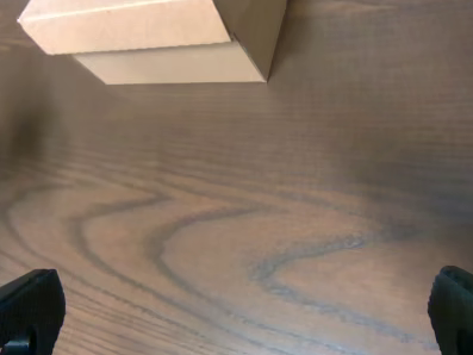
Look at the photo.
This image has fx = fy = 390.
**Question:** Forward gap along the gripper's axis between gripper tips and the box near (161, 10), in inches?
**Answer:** about 8.5 in

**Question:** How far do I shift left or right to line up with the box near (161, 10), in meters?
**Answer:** left 0.060 m

